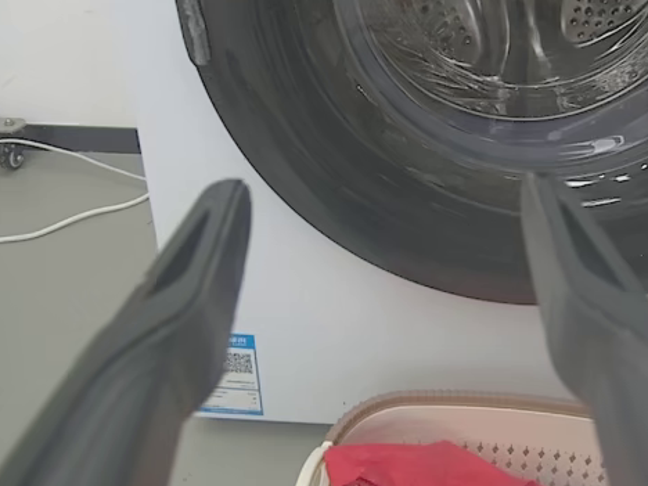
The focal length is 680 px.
camera range to pixel (43, 132) ... 50.3 inches
camera range to pixel (99, 303) ... 37.0 inches
camera range to pixel (499, 446) ... 22.9 inches
camera range to pixel (10, 219) ... 44.1 inches
camera range to pixel (144, 7) ... 18.8 inches
camera range to pixel (195, 45) ... 17.6 inches
measured depth of pixel (327, 126) ... 19.0 inches
